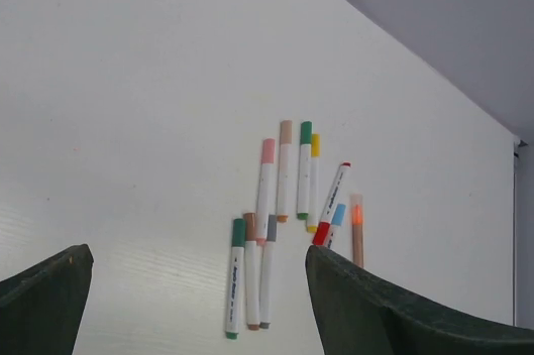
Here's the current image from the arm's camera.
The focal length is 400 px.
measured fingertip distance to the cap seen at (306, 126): 370 millimetres
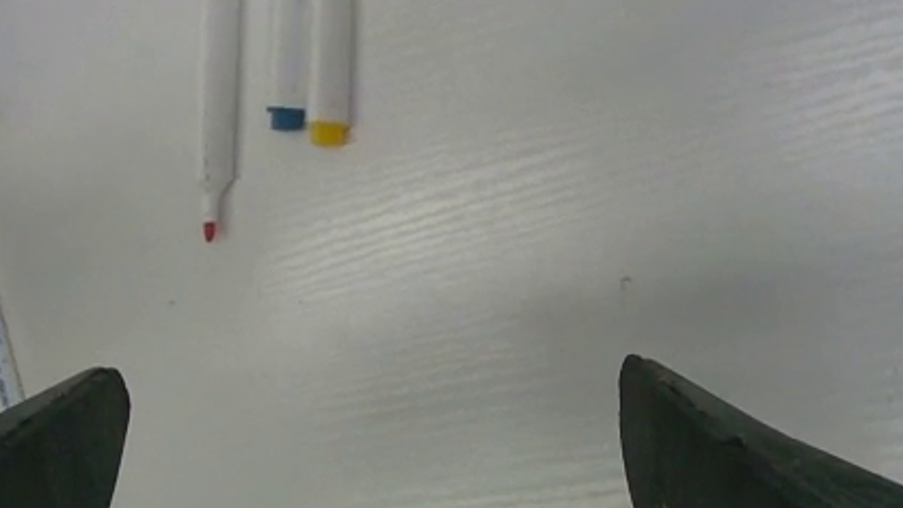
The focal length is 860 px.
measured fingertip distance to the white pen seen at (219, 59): 160 millimetres
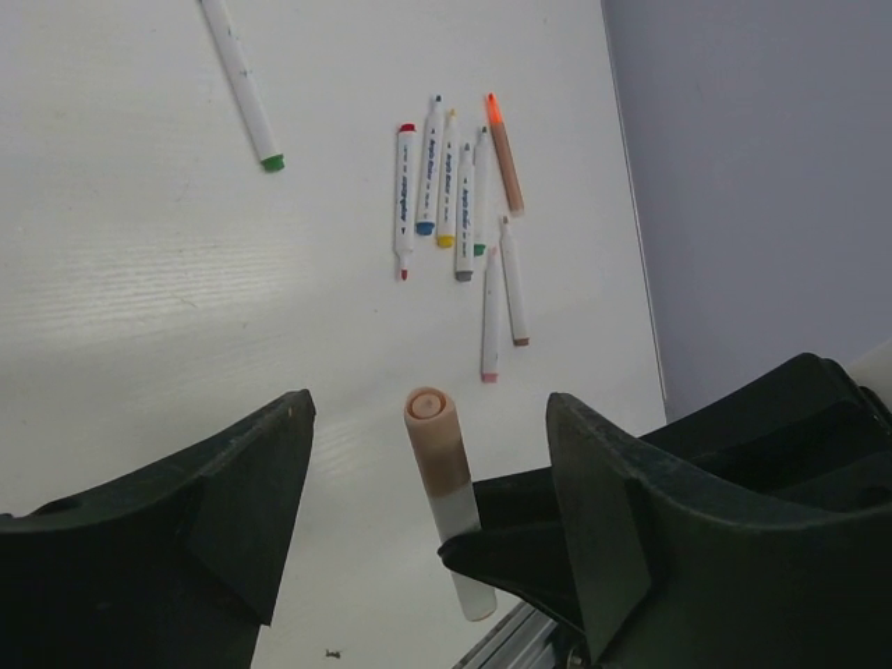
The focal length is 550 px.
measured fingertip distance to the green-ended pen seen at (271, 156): 212 millimetres
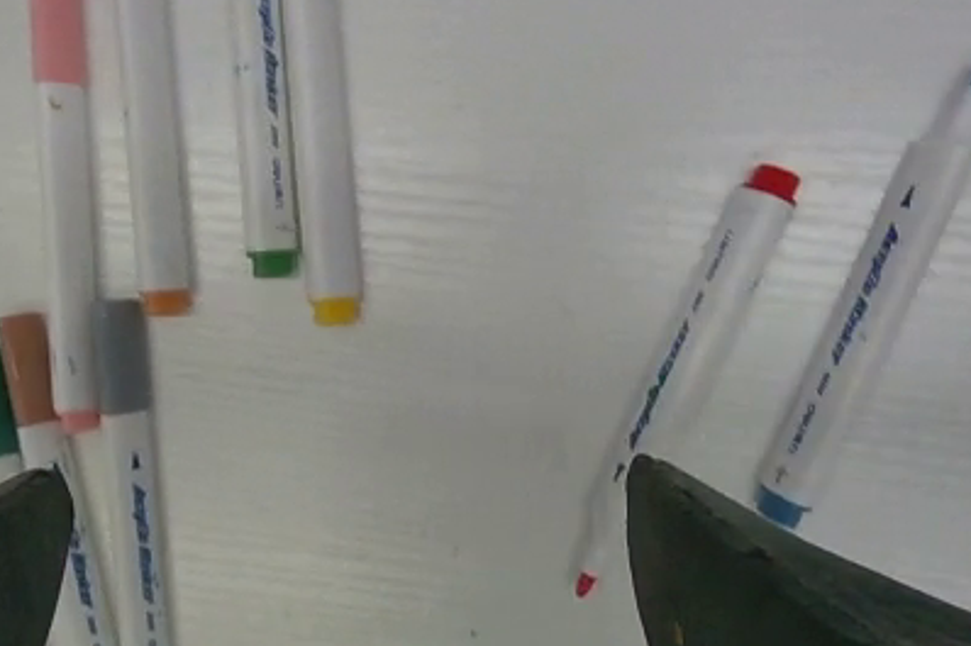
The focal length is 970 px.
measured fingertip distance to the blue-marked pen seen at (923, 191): 152 millimetres
